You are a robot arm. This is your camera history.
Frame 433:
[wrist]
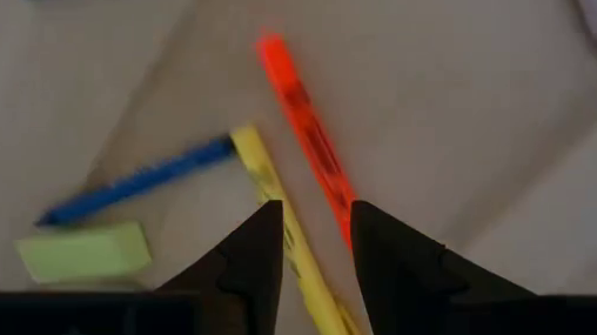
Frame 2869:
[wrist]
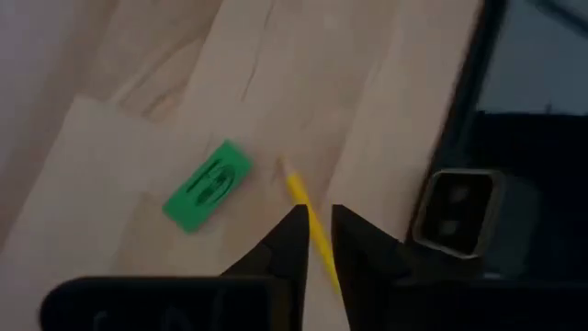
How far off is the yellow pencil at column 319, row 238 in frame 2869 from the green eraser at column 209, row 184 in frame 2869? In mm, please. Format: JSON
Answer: {"estimate_mm": 70}
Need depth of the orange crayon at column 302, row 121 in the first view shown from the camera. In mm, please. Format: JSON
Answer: {"estimate_mm": 131}
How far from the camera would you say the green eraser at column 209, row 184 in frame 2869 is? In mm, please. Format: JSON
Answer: {"estimate_mm": 155}
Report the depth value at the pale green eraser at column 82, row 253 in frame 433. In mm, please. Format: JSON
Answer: {"estimate_mm": 154}
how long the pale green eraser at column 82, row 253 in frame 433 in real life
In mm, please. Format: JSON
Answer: {"estimate_mm": 52}
